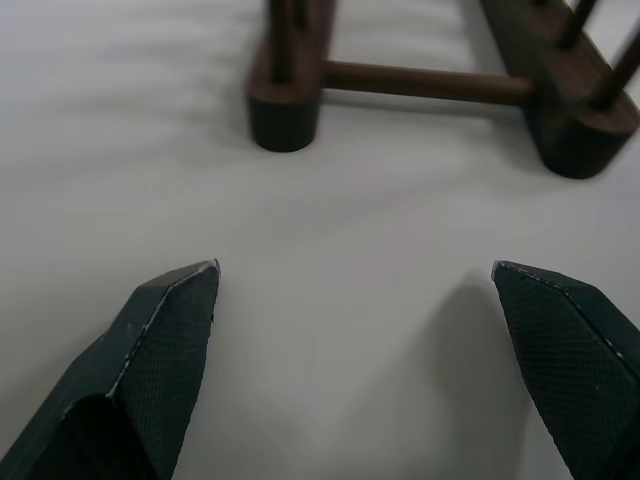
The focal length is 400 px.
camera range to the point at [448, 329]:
3.9 inches
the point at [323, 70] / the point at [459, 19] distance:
4.6 inches
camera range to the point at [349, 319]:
4.0 inches
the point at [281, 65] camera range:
4.8 inches
